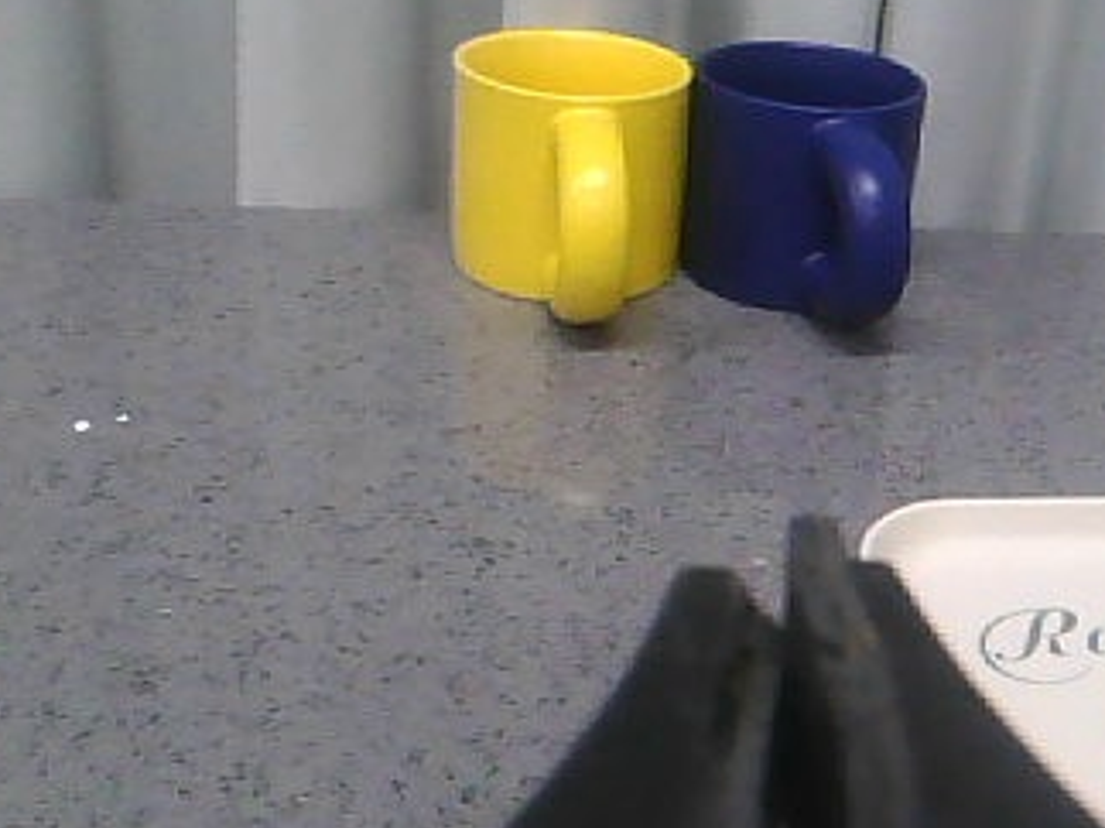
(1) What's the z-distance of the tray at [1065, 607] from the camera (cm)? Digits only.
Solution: 45.7
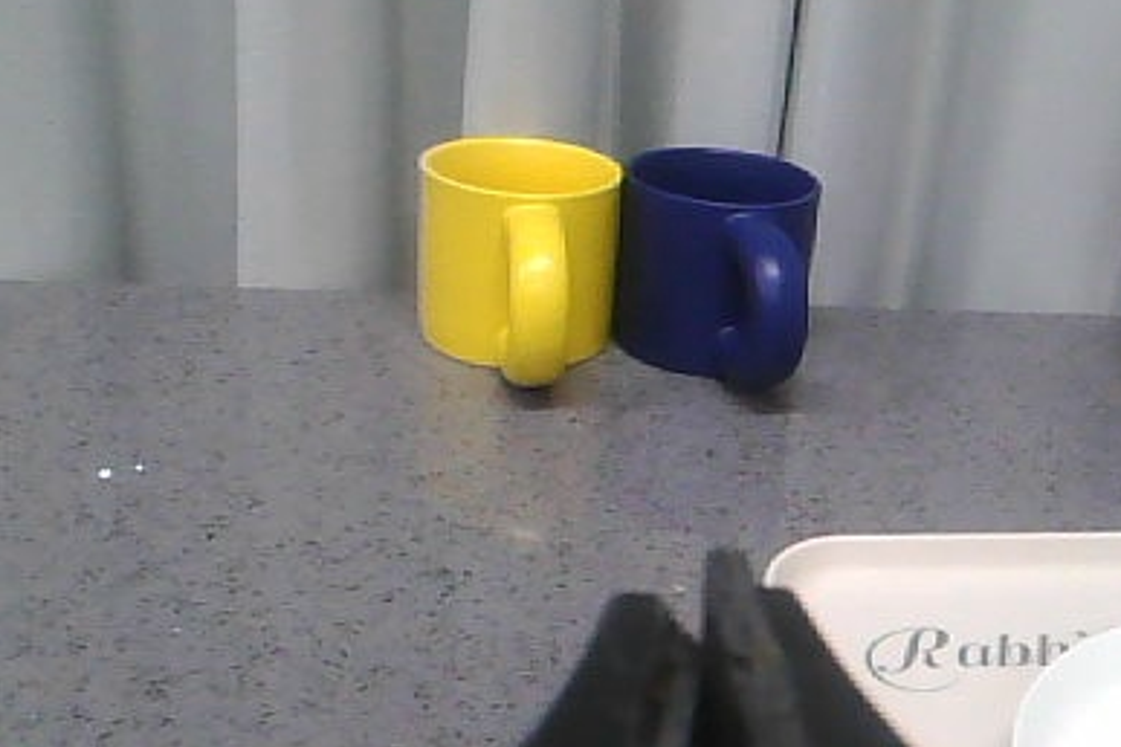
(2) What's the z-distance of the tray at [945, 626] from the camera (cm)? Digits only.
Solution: 45.7
